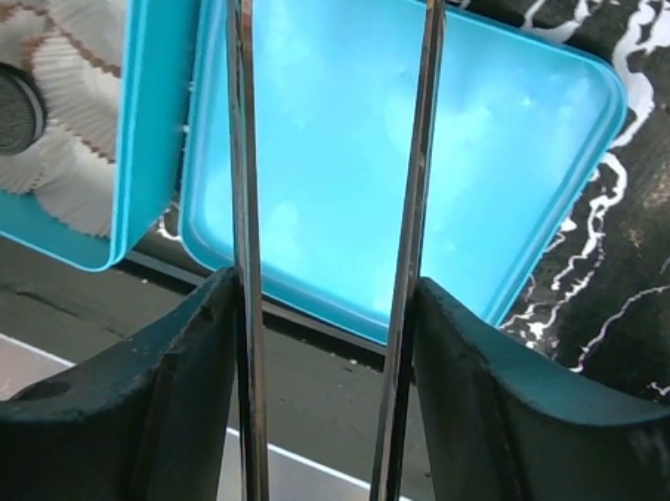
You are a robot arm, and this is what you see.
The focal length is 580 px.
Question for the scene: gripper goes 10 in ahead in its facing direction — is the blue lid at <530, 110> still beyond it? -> no
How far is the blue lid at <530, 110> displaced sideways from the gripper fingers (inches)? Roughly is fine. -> 4 in to the right
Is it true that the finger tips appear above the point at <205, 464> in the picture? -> yes
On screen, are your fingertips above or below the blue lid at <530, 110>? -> below
